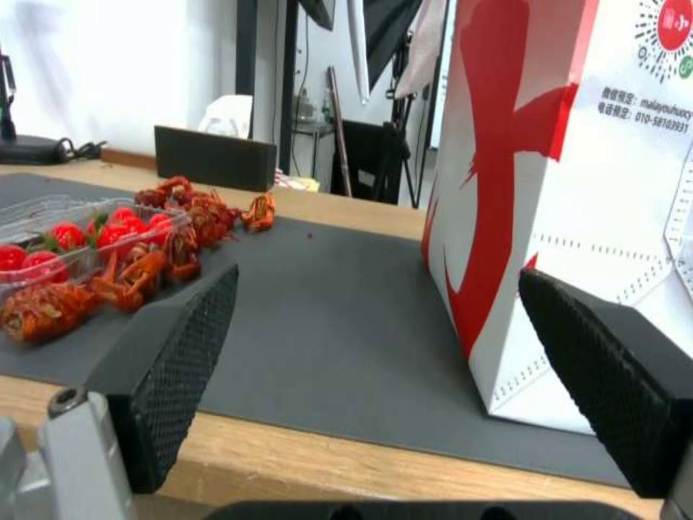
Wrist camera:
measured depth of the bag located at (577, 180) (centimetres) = 19.4
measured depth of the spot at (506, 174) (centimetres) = 23.0
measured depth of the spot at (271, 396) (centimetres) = 22.4
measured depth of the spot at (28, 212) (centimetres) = 43.7
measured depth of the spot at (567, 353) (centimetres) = 10.0
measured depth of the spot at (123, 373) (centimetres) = 7.2
